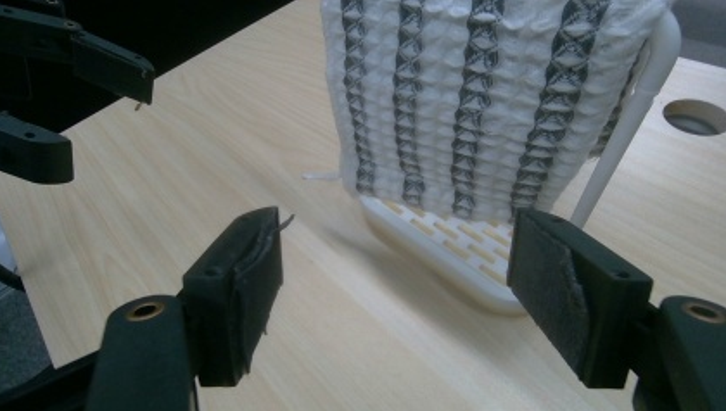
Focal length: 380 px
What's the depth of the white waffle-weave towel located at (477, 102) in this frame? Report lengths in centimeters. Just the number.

16.5

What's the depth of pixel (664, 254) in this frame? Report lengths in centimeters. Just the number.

26.1

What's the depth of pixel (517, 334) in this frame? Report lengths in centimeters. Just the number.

24.4

